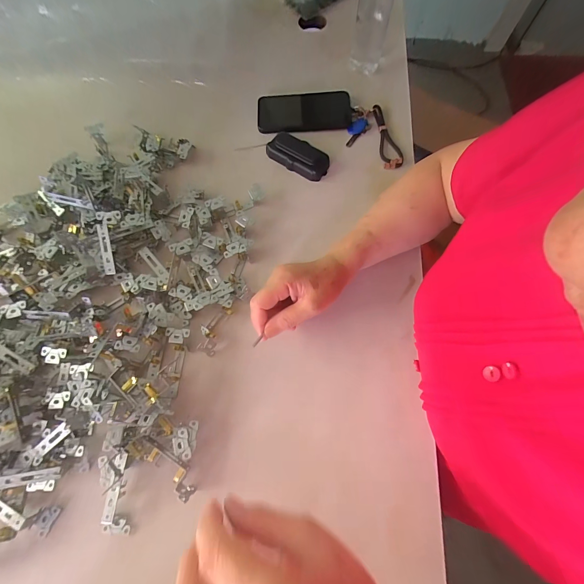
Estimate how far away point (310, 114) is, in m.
0.505
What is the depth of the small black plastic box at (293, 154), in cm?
48.6
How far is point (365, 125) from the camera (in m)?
0.488
